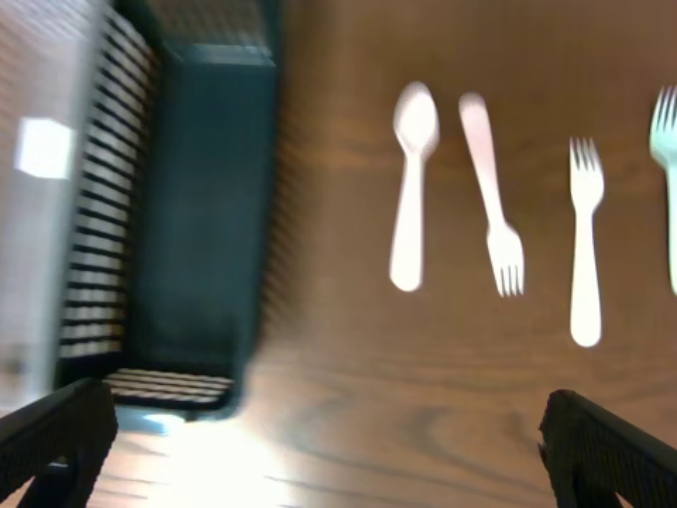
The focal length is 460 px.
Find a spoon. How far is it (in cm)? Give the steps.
Position in the image: (415, 112)
Opposite edges: (411, 291), (417, 82)
Span in pixels = sqrt((417 - 411)^2 + (291 - 82)^2) = 209 px
Physical span ≈ 17.3 cm
Distance = focal length * physical span / span in pixels = 460 * 17.3 / 209 = 38.1 cm
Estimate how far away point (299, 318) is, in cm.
36.2
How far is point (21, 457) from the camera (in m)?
0.069
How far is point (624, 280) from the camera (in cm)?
35.6
